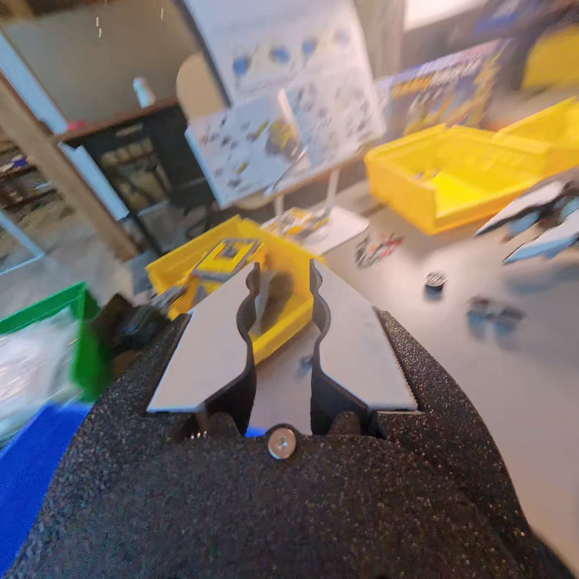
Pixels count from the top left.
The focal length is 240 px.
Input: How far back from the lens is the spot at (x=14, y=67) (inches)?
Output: Roughly 89.1 in
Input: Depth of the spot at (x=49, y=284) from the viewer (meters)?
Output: Roughly 2.389 m
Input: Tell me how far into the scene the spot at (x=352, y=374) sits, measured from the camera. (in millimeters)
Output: Roughly 72 mm
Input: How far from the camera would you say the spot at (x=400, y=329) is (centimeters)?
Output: Roughly 8.8 cm
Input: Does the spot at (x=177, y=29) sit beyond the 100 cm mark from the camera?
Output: Yes
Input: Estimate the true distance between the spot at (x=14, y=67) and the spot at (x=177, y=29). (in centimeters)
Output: Roughly 160.6 cm
